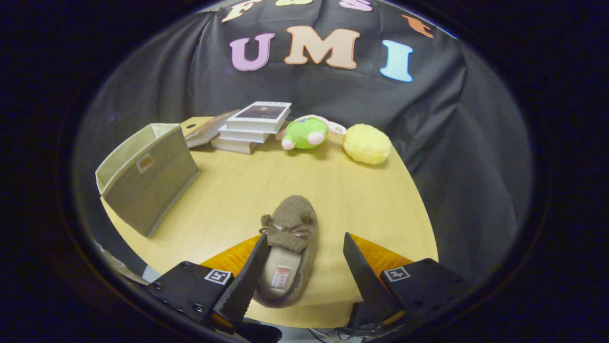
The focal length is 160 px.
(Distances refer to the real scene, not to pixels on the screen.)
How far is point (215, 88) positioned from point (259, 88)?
0.335 m

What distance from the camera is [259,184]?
1.205ft

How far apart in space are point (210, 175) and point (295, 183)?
243mm

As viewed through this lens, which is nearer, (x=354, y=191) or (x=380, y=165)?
(x=354, y=191)

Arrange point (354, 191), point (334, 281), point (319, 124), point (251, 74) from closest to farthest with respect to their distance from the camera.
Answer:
point (334, 281) < point (354, 191) < point (319, 124) < point (251, 74)

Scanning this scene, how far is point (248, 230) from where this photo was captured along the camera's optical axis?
27.0 centimetres

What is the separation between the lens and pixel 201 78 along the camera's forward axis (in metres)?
0.644

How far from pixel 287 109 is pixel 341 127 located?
223 mm

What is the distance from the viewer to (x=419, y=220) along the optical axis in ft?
1.002

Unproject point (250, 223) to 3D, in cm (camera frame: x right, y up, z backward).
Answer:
(-11.5, -10.4, -28.4)

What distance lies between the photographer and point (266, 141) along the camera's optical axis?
515 mm

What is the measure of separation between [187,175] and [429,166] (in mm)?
1071

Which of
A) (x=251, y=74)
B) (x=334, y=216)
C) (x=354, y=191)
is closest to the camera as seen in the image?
(x=334, y=216)

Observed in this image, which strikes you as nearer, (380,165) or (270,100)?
(380,165)

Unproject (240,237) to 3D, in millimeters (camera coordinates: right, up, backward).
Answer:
(-129, -130, -256)

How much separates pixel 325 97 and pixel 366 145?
0.456 meters

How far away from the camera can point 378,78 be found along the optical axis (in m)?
0.551

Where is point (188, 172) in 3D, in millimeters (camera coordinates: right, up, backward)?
(-325, 15, -333)

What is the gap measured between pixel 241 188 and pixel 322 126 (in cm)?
30.0

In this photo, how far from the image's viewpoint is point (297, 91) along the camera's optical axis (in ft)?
2.323

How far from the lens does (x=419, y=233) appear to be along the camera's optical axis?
0.278 meters

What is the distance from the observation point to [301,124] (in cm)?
44.4

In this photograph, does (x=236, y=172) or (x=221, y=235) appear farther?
(x=236, y=172)
